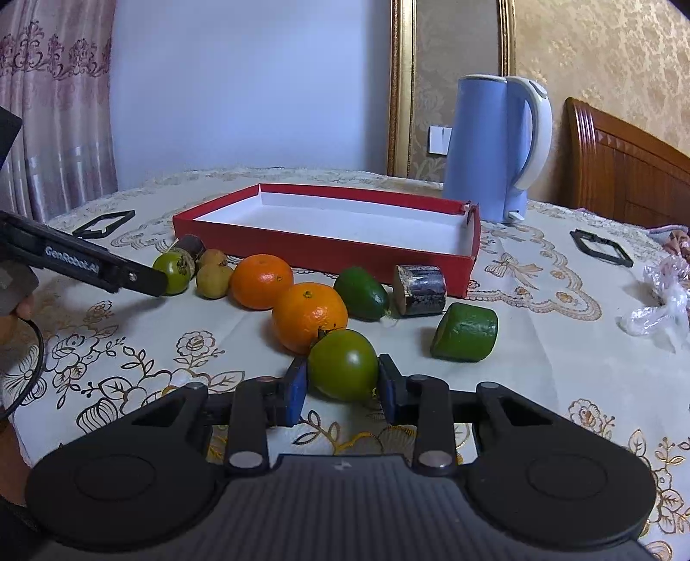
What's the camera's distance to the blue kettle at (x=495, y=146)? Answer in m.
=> about 0.405 m
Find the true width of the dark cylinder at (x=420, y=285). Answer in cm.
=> about 3.7 cm
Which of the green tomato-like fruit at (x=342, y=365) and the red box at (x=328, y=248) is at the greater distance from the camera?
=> the red box
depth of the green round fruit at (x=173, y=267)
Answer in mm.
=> about 233 mm
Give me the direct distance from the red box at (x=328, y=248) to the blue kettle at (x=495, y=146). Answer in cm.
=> about 32.7 cm
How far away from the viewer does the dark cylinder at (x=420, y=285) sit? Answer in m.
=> about 0.209 m
